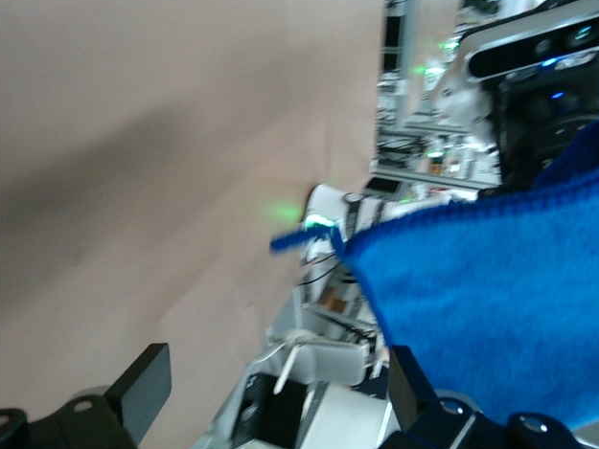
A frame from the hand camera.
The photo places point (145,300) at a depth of 532 mm.
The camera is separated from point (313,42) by 867 mm.
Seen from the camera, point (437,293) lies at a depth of 200 mm.
